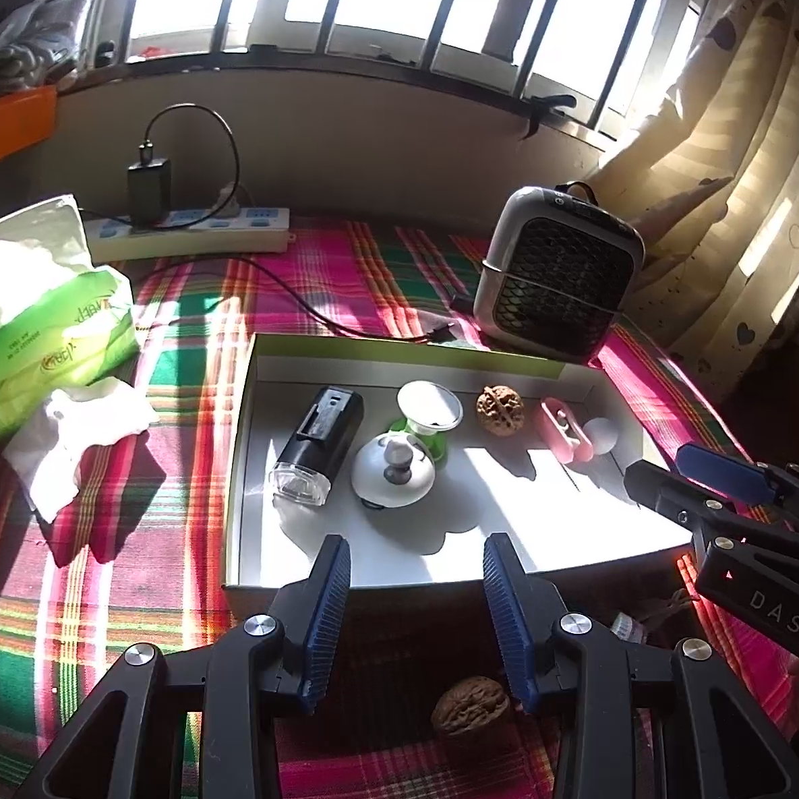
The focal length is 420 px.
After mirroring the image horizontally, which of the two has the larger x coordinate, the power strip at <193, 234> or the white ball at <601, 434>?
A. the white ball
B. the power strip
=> B
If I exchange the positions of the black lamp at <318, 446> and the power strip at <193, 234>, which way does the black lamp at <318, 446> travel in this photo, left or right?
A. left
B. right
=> A
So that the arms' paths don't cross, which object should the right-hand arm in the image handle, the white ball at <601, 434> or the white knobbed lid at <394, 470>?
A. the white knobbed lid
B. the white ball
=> B
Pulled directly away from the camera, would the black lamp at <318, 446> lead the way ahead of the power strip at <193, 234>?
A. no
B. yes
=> A
